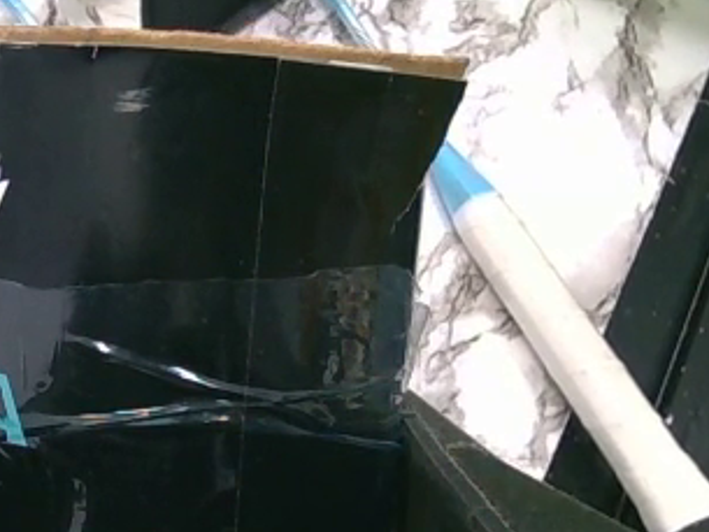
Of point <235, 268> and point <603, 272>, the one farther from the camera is point <603, 272>.
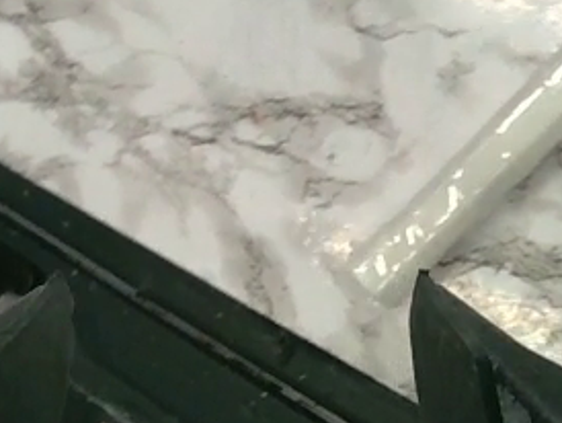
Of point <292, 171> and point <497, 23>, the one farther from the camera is point <292, 171>.
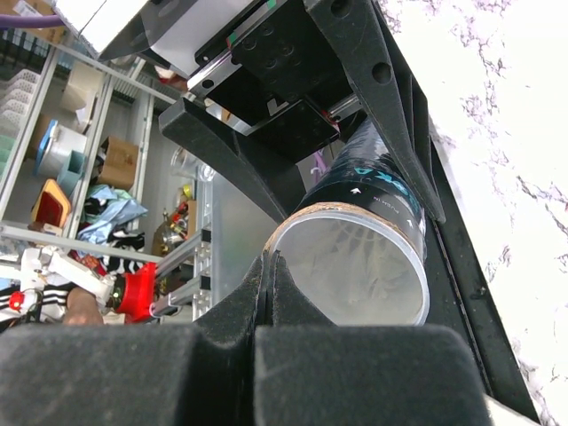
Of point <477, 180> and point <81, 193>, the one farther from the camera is point <81, 193>.
